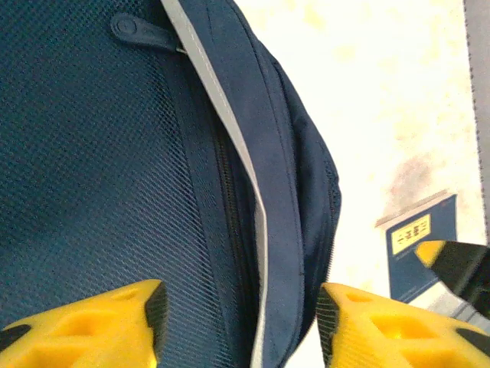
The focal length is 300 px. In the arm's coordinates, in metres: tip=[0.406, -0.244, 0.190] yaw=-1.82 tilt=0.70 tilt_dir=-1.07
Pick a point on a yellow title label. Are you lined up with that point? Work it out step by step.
Yellow title label: at (407, 235)
Where the gripper would land if lowered vertically: (129, 228)
Gap right in the picture ≈ 0.358 m
Gap up in the picture ≈ -0.031 m
Picture right, in the arm's axes = (cos(yaw), sin(yaw)) = (cos(-1.82), sin(-1.82)) = (-0.247, -0.969)
Picture up, in the arm's axes = (-sin(yaw), cos(yaw)) = (0.969, -0.247)
Move = gap right · picture right + gap up · picture up = 0.358 · (-0.247, -0.969) + (-0.031) · (0.969, -0.247) = (-0.118, -0.339) m
Goal = tip + move = (0.406, -0.244) + (-0.118, -0.339) = (0.288, -0.583) m
Distance to move = √((-0.118)² + (-0.339)²) = 0.359 m
Lined up (within 0.02 m)? 0.359 ≥ 0.02, so no
